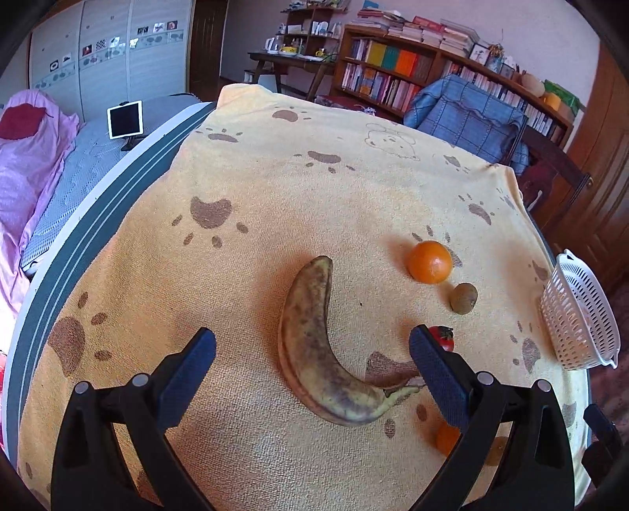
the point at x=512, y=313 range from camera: 20 cm
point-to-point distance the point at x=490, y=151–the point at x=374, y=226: 105 cm
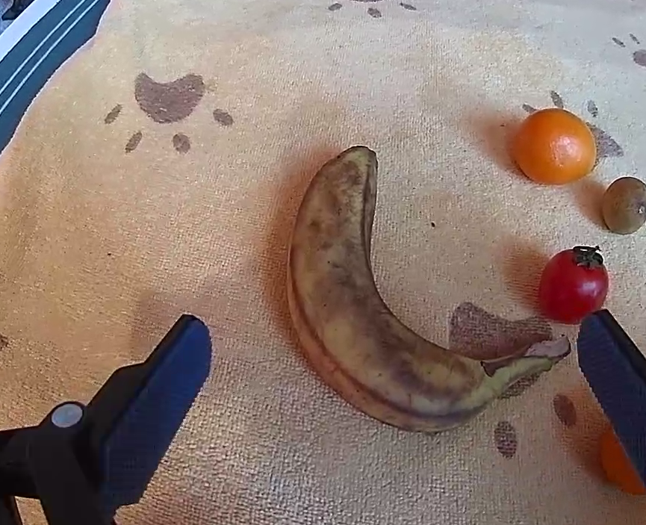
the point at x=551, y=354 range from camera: 15 cm
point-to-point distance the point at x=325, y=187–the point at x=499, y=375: 9 cm
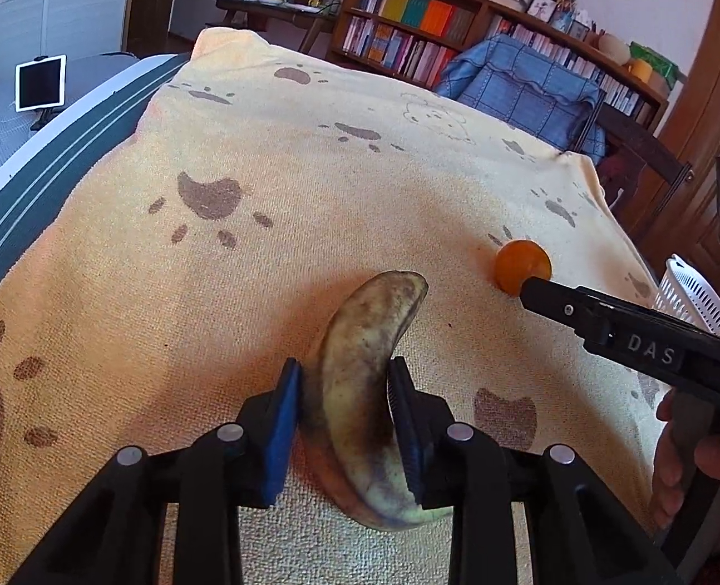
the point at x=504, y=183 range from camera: 32 cm
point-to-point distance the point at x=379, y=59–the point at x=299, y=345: 182 cm
